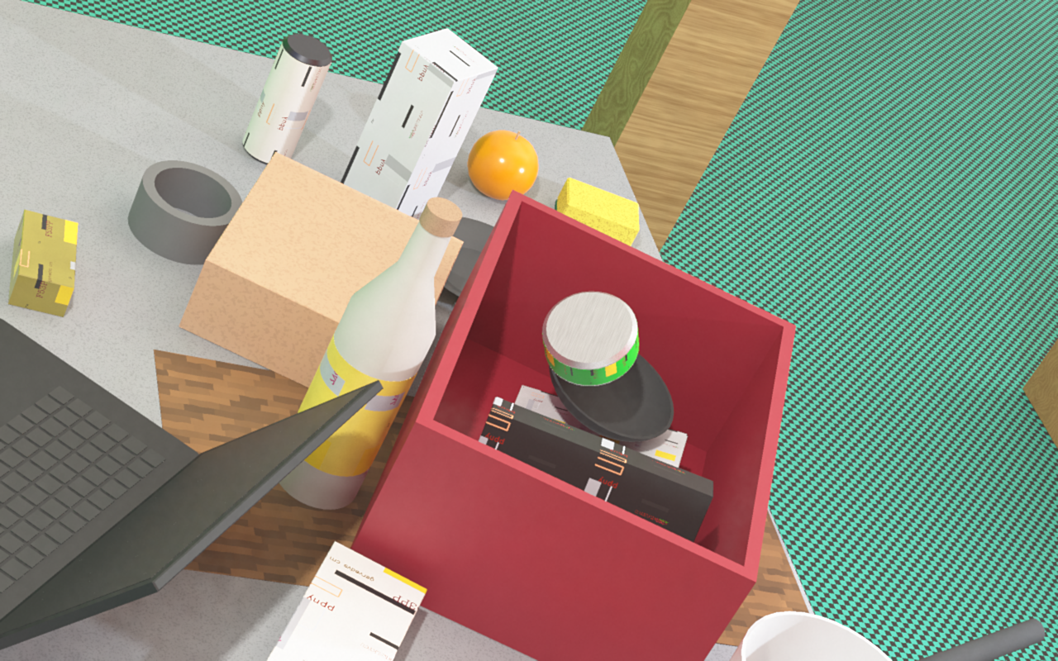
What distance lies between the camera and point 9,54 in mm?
2160

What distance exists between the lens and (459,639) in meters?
1.76

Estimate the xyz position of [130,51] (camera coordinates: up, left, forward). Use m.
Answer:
(0.295, 0.422, 2.257)

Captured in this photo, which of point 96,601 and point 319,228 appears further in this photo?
point 319,228

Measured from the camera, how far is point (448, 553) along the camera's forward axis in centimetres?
174.1

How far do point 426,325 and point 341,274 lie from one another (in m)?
0.25

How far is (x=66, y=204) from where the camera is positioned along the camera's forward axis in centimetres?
200.5

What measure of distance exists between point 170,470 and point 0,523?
17.0cm

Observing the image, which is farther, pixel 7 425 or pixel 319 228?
pixel 319 228

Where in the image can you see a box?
(419, 121)

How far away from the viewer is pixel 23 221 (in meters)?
1.90

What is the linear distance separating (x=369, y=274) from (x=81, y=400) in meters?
0.32

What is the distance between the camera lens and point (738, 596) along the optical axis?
67.27 inches

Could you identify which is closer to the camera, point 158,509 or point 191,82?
point 158,509

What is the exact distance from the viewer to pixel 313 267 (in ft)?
6.38

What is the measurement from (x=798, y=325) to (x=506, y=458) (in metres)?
2.02

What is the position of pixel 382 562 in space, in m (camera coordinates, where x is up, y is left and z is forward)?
(-0.191, 0.121, 1.759)

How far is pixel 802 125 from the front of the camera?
4.26 metres
